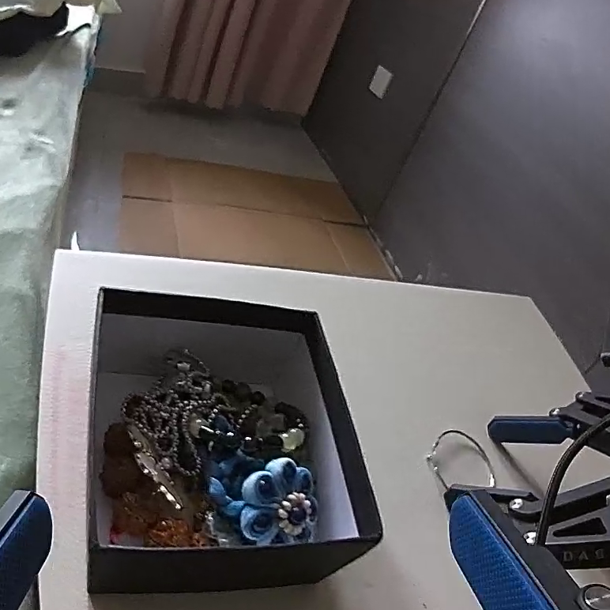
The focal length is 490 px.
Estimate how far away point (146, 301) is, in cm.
20.7
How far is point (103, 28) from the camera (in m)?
1.294
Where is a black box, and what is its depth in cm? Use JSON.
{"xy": [272, 347], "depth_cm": 23.5}
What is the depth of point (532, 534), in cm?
18.8
